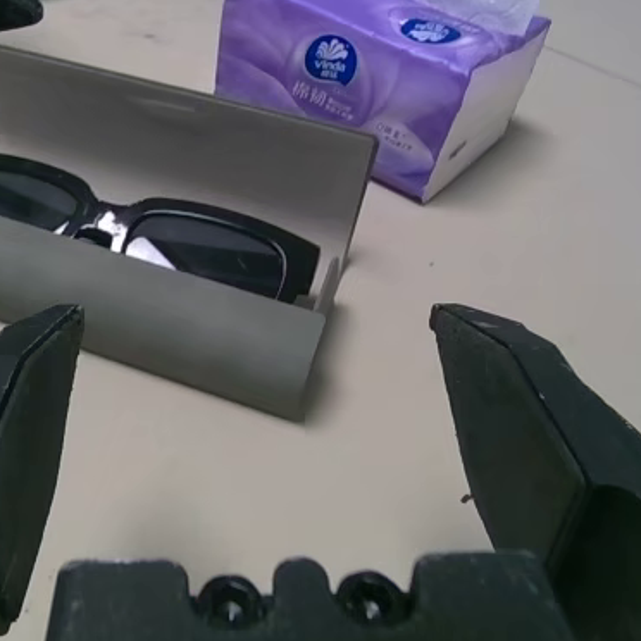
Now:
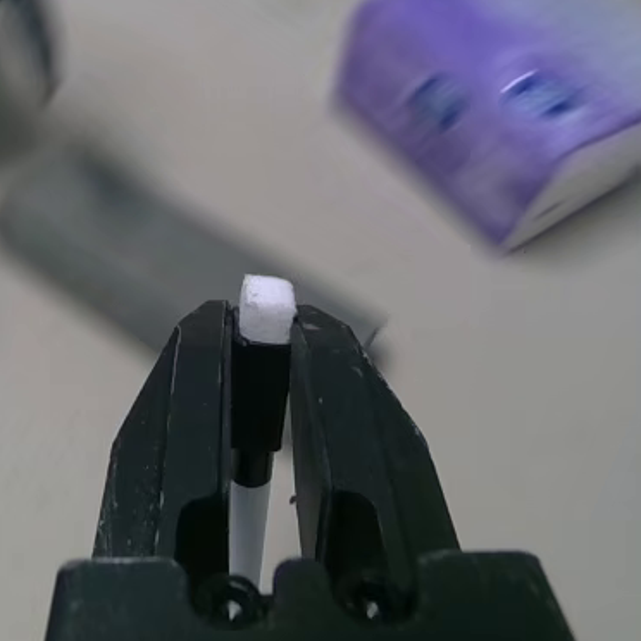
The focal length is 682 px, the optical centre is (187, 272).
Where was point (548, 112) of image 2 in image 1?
[442, 40]
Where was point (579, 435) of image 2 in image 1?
[565, 341]
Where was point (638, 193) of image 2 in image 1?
[518, 144]
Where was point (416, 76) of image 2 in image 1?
[304, 38]
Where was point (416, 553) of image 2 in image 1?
on the gripper
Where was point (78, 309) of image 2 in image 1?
out of view
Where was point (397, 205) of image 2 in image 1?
hidden
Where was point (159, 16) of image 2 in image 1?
hidden
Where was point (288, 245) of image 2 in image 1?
hidden
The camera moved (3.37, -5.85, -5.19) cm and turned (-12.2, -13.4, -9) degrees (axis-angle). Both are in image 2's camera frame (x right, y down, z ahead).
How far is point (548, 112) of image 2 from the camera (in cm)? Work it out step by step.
In image 1: (442, 40)
Lens distortion: small
Without the rotation = (442, 40) rotated by (12.2, 13.4, 9) degrees = (744, -116)
Parallax in y = -116 - 112 = -228 px
Pixels from centre = -116 - 272 = -388 px
Depth = (focal length * move down - pixels from centre * move ahead) / parallax = (682 * (-5.85) - (-388) * (-5.19)) / (-228) = (-3989.7 - 2013.72) / (-228) = -6003.42 / (-228) = 26.3 cm
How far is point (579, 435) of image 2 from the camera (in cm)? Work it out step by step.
In image 1: (565, 341)
Lens distortion: small
Without the rotation = (565, 341) rotated by (12.2, 13.4, 9) degrees = (797, 277)
Parallax in x = 797 - 579 = 218 px
Pixels from centre = 797 - 187 = 610 px
Depth = (focal length * move right - pixels from centre * move ahead) / parallax = (682 * 3.37 - 610 * (-5.19)) / 218 = (2298.34 - (-3165.9)) / 218 = 5464.24 / 218 = 25.1 cm
